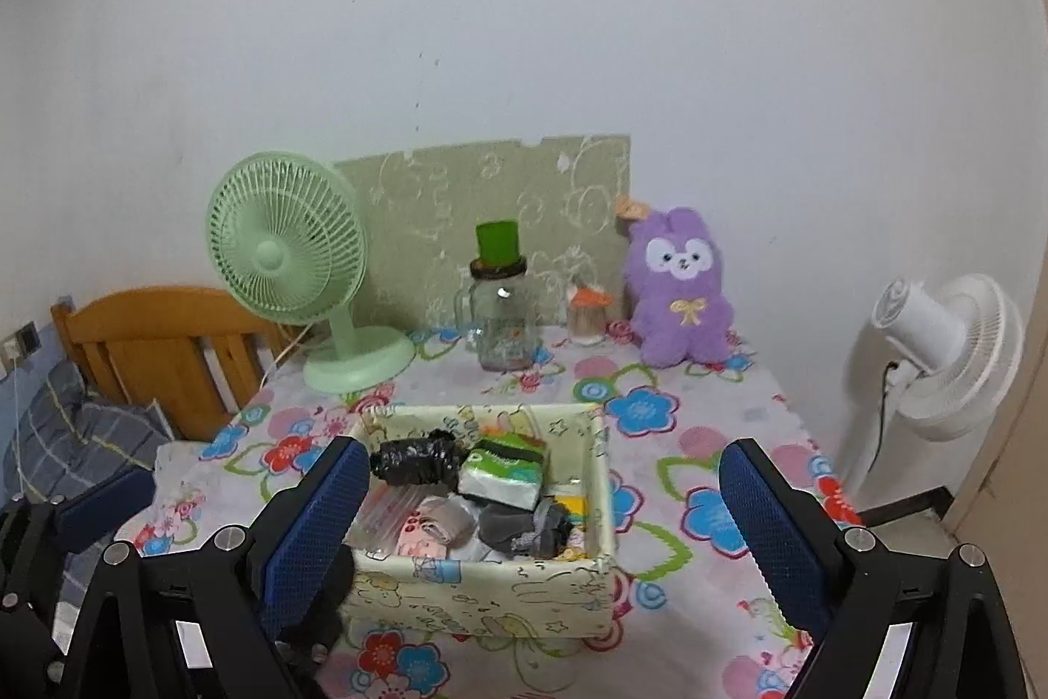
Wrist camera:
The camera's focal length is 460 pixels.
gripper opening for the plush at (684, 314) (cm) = 12.0
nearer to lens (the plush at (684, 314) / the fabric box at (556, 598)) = fabric box
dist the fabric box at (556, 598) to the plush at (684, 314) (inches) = 15.8
